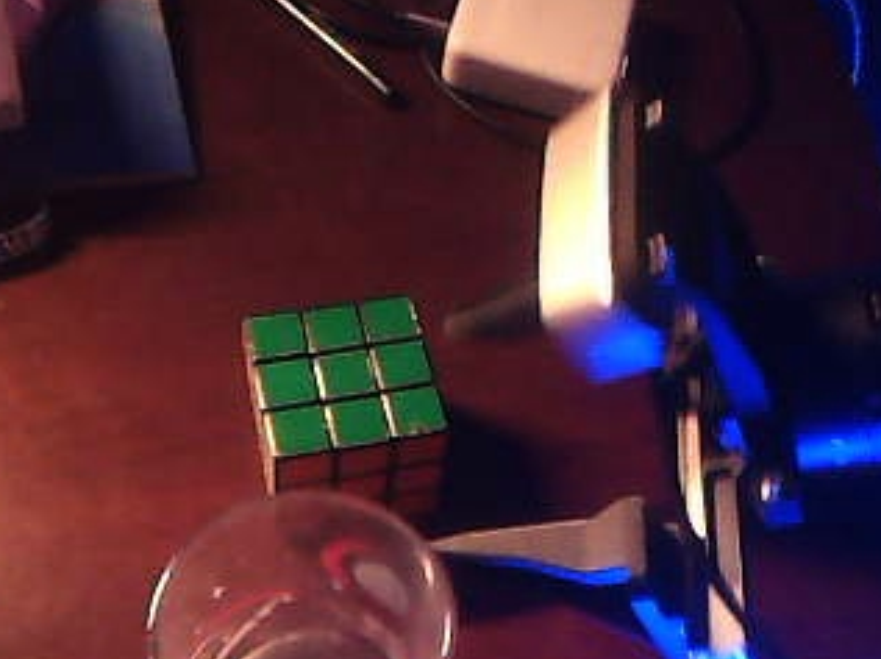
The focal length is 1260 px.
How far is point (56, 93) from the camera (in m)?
0.519
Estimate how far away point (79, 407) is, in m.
0.460
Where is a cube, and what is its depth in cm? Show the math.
Position in the image: (348, 410)
Endpoints: (257, 427), (439, 401)
Size in pixels = sqrt((439 - 257)^2 + (427 - 401)^2) = 184 px
Actual size ≈ 5.9 cm
Depth = focal length * actual size / size in pixels = 1260 * 5.9 / 184 = 40.4 cm
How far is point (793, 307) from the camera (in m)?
0.358
